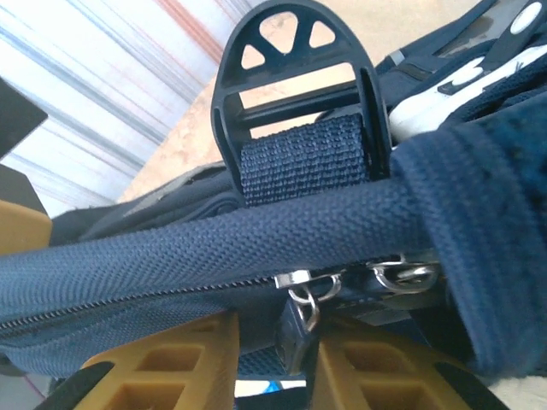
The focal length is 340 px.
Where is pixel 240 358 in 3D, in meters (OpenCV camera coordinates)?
(-0.008, 0.042, 0.090)

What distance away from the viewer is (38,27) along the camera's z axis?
546 mm

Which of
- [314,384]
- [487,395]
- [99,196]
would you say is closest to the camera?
[487,395]

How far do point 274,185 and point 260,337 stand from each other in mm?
39

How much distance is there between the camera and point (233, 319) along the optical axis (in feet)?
0.271

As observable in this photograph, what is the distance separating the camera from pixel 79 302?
2.61 inches

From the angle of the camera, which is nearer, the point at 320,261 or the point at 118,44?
the point at 320,261

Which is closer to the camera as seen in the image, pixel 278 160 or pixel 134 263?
pixel 134 263

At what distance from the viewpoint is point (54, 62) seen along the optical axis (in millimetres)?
579

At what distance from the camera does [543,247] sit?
0.162 feet

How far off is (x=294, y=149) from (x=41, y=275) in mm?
61

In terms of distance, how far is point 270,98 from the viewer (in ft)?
1.701

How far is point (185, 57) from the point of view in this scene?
2.231ft

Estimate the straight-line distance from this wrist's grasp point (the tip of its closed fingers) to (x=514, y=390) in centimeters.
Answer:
20.7

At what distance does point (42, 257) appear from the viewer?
0.221ft

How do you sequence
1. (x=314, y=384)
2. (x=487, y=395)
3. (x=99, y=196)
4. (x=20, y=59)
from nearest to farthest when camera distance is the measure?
1. (x=487, y=395)
2. (x=314, y=384)
3. (x=20, y=59)
4. (x=99, y=196)

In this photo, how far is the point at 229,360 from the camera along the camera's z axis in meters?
0.072

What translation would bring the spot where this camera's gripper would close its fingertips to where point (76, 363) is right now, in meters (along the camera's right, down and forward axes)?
(-0.056, 0.012, 0.001)

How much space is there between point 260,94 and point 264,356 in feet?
1.642

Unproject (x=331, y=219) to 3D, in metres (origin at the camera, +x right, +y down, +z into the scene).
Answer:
(0.010, 0.003, 0.057)

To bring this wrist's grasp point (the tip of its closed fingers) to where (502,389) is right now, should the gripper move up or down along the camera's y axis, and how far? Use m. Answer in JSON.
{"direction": "down", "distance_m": 0.085}

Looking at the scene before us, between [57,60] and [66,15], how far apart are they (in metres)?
0.074

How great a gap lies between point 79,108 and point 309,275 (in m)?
0.704

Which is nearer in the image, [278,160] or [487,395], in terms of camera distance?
[487,395]

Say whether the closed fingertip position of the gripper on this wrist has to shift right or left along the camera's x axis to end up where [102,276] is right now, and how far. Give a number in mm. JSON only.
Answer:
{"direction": "left", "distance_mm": 32}

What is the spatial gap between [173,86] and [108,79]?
0.124m

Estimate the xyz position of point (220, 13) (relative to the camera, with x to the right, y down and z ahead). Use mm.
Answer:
(-102, -381, 672)
